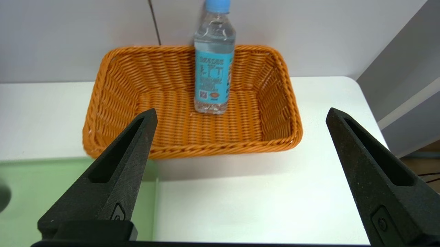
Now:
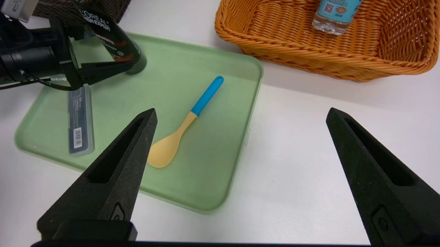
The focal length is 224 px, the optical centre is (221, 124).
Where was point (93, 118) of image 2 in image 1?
out of view
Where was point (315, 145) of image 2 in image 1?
[231, 236]
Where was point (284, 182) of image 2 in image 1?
out of view
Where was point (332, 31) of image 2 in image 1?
[216, 111]
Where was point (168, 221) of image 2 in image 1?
out of view
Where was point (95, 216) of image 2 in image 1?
on the gripper
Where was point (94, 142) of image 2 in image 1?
out of view
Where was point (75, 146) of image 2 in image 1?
out of view
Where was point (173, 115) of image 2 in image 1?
out of view
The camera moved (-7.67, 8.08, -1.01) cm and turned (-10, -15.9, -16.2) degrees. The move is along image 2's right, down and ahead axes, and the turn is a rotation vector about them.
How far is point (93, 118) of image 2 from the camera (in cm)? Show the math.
Match in image 1: out of view, so can't triangulate
Estimated depth ~ 38.7 cm
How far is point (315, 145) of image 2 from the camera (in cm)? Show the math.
Match in image 1: (231, 236)
Lens distortion: small
Corrected for the turn = (231, 236) rotated by (10, 15.9, 16.2) degrees = (266, 201)
Disparity in y = 201 - 145 = 56 px
Pixels from centre = 201 - 124 = 77 px
Depth = (focal length * move down - pixels from centre * move ahead) / disparity = (224 * 8.08 - 77 * (-1.01)) / 56 = (1809.92 - (-77.77)) / 56 = 1887.69 / 56 = 33.7 cm
